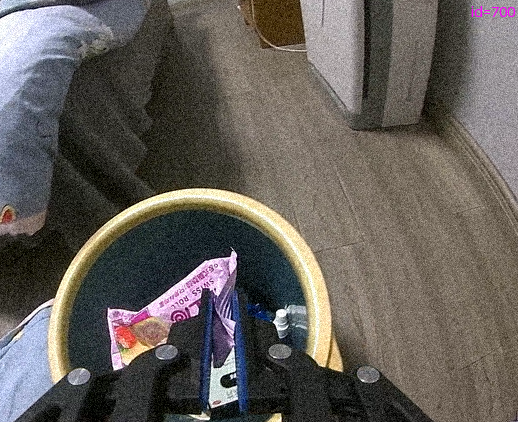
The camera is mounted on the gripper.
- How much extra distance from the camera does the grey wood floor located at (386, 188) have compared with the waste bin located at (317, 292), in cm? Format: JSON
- {"answer_cm": 38.0}
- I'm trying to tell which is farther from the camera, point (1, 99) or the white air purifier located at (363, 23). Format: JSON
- {"answer": "white air purifier located at (363, 23)"}
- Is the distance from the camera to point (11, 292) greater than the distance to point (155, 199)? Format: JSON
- {"answer": true}
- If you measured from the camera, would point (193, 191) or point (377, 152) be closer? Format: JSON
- {"answer": "point (193, 191)"}
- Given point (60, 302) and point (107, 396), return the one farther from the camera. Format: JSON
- {"answer": "point (60, 302)"}
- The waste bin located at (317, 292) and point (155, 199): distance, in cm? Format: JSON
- {"answer_cm": 18.2}
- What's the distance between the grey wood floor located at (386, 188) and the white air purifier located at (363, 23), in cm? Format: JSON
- {"answer_cm": 36.3}
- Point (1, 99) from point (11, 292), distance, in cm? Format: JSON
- {"answer_cm": 64.2}
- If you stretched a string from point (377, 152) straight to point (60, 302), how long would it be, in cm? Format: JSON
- {"answer_cm": 69.5}
